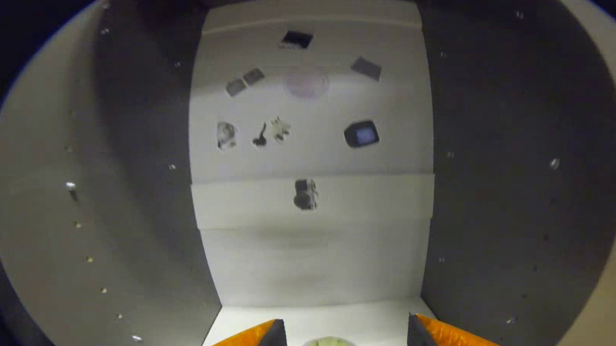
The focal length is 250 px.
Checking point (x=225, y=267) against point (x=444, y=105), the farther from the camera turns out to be point (x=225, y=267).
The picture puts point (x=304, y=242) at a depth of 32cm.
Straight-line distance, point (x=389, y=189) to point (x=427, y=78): 19cm.
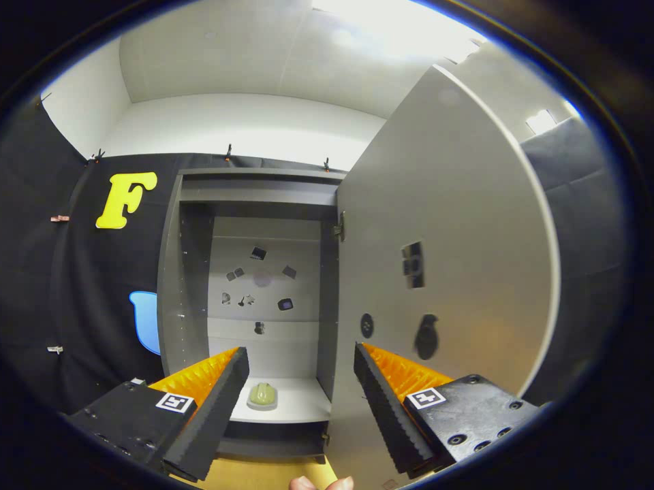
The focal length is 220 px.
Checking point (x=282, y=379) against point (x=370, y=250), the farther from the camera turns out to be point (x=282, y=379).
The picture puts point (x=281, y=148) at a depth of 117cm.
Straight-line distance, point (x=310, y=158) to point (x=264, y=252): 83cm.
